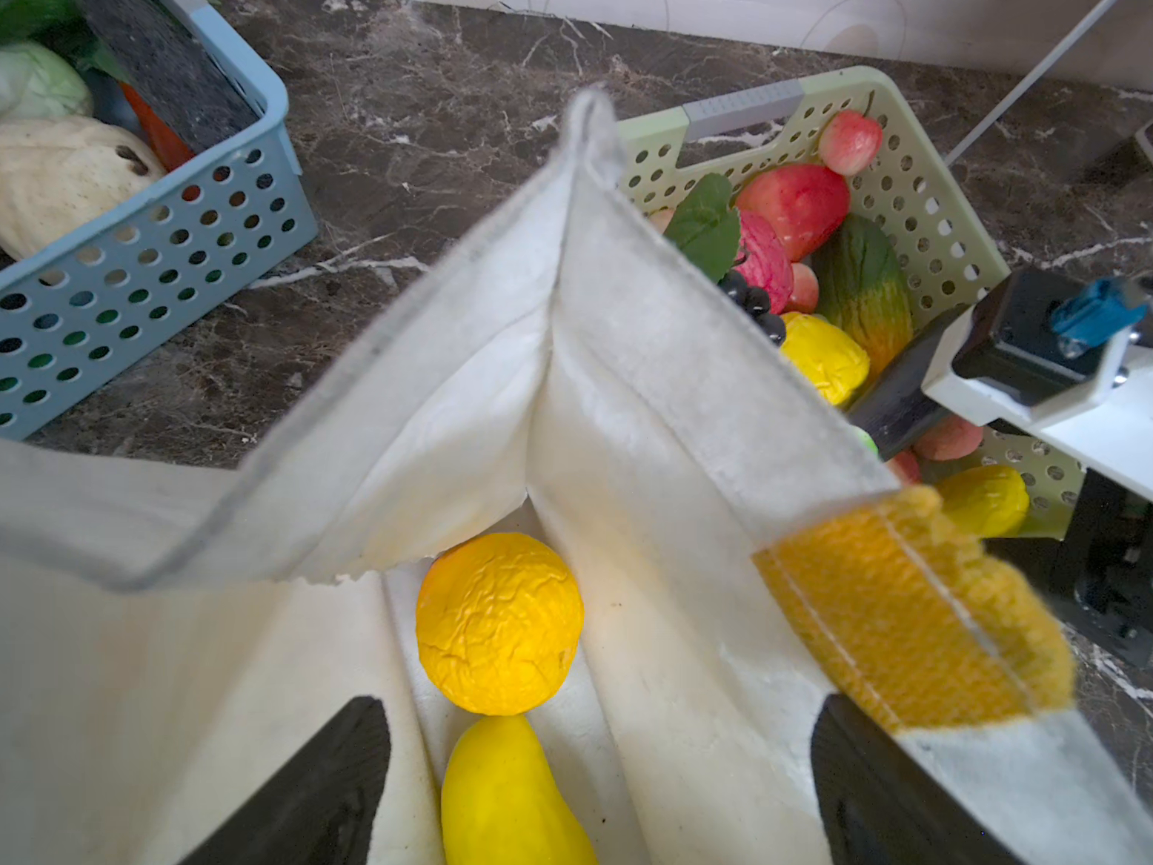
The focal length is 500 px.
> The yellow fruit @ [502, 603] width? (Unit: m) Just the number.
0.068
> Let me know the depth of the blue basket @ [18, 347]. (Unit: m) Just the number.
0.207
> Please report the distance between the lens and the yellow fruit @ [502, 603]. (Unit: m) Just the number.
0.198
